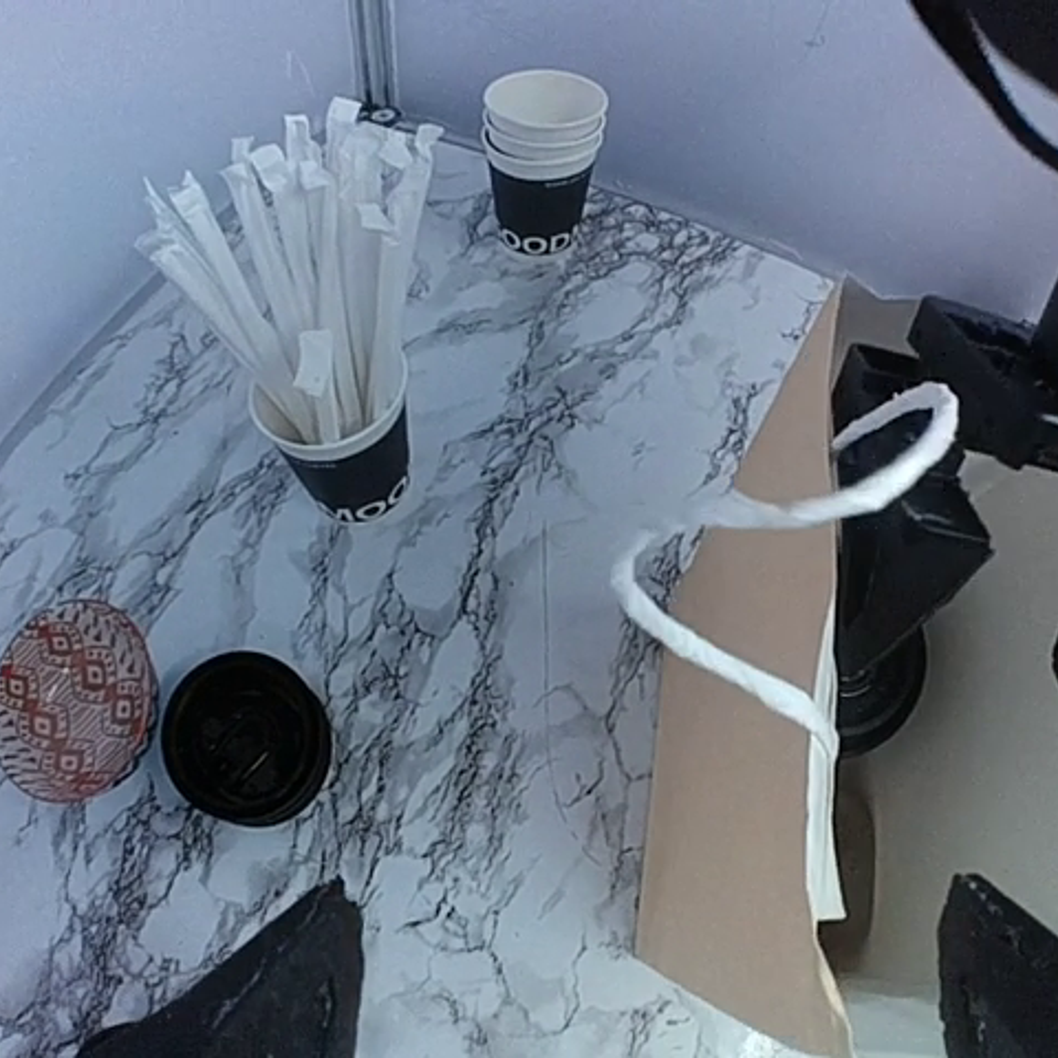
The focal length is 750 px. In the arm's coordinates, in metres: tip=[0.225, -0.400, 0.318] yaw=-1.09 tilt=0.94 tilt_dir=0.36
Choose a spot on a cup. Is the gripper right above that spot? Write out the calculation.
Cup: at (355, 474)
Going straight down, the gripper lands at: (564, 918)
Error right in the image ≈ -0.122 m
Error up in the image ≈ 0.220 m
Image right, in the arm's axes = (cos(yaw), sin(yaw)) = (cos(-1.09), sin(-1.09)) = (0.462, -0.887)
Image up, in the arm's axes = (-sin(yaw), cos(yaw)) = (0.887, 0.462)
Move = error right · image right + error up · image up = -0.122 · (0.462, -0.887) + 0.220 · (0.887, 0.462) = (0.139, 0.210) m
New position = tip + move = (0.225, -0.400) + (0.139, 0.210) = (0.364, -0.190) m
Distance to move = √(0.139² + 0.210²) = 0.252 m
Lined up (within 0.02 m)? 0.252 ≥ 0.02, so no
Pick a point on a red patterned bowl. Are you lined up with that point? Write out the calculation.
Red patterned bowl: at (71, 684)
Going straight down, the gripper lands at: (564, 918)
Error right in the image ≈ -0.309 m
Error up in the image ≈ 0.102 m
Image right, in the arm's axes = (cos(yaw), sin(yaw)) = (cos(-1.09), sin(-1.09)) = (0.462, -0.887)
Image up, in the arm's axes = (-sin(yaw), cos(yaw)) = (0.887, 0.462)
Move = error right · image right + error up · image up = -0.309 · (0.462, -0.887) + 0.102 · (0.887, 0.462) = (-0.052, 0.321) m
New position = tip + move = (0.225, -0.400) + (-0.052, 0.321) = (0.173, -0.079) m
Distance to move = √((-0.052)² + 0.321²) = 0.325 m
Lined up (within 0.02 m)? 0.325 ≥ 0.02, so no
